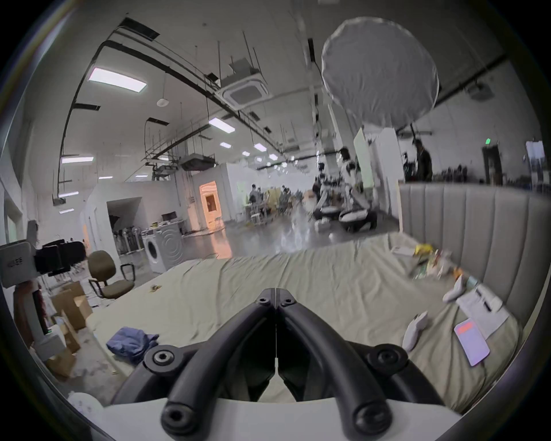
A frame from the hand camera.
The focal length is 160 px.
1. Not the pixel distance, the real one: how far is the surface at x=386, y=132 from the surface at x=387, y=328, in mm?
around 3131 millimeters
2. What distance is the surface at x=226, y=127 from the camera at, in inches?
around 176 inches
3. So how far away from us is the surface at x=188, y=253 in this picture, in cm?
around 389 centimeters
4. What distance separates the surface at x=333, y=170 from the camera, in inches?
around 276 inches
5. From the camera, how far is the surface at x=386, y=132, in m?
around 2.19 meters
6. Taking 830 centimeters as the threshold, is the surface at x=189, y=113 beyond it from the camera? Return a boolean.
false
